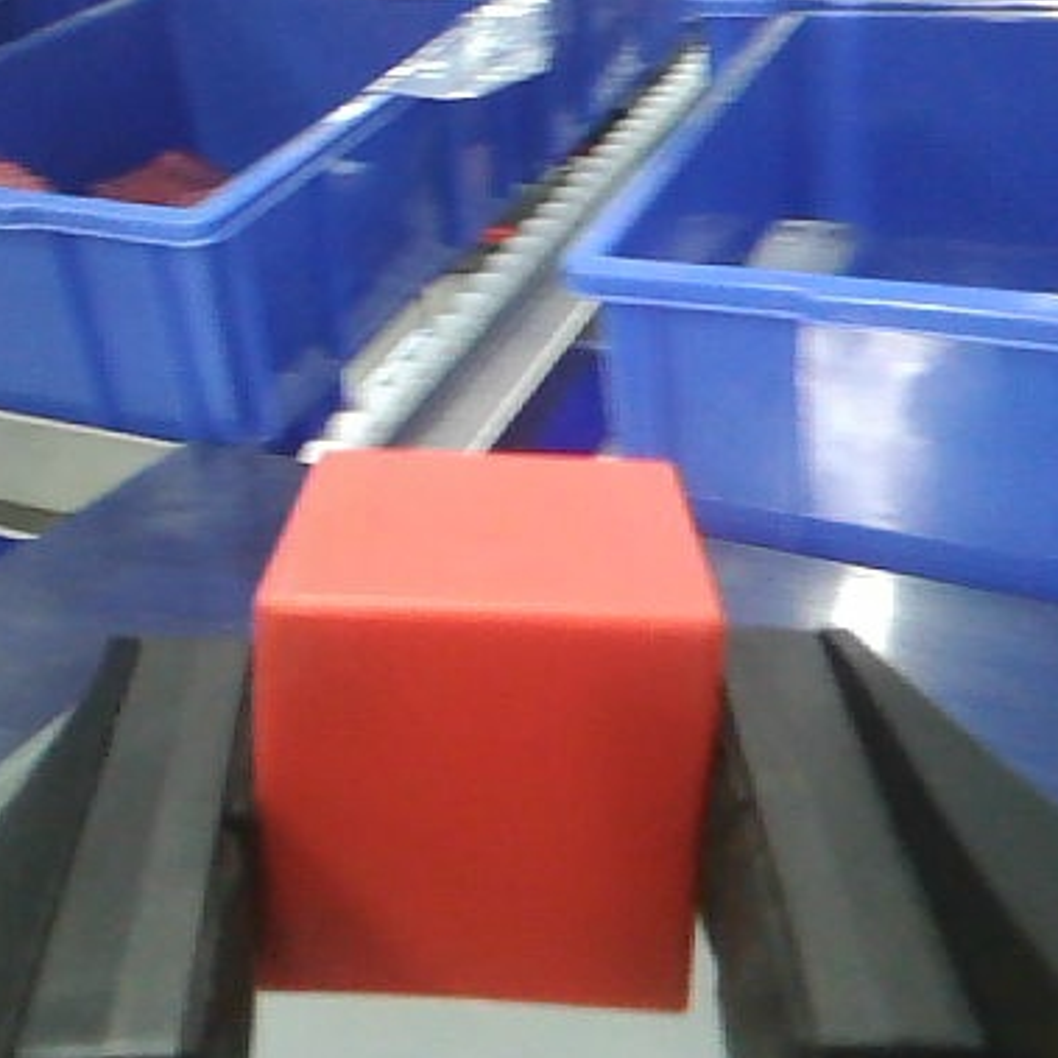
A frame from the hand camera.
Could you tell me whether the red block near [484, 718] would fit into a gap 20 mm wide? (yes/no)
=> No.
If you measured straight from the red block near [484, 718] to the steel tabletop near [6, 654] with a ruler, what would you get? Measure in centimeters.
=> Roughly 55.1 cm.
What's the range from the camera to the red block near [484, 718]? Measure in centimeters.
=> Roughly 10.1 cm.
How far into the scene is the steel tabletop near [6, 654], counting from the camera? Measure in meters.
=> Roughly 0.602 m.
